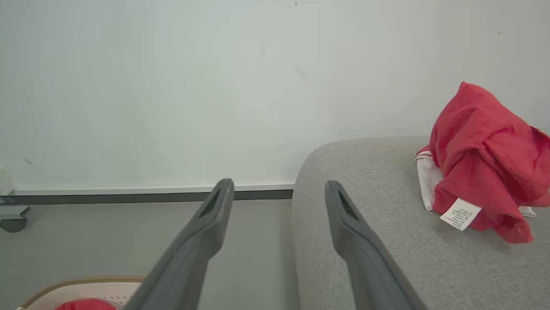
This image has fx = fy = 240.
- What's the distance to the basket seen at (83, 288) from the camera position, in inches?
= 16.4
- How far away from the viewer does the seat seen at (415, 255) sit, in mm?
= 223
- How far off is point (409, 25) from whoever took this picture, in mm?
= 586
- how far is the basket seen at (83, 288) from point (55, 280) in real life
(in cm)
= 26.7
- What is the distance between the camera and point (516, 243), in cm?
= 19.0
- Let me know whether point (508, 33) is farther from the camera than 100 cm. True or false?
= false
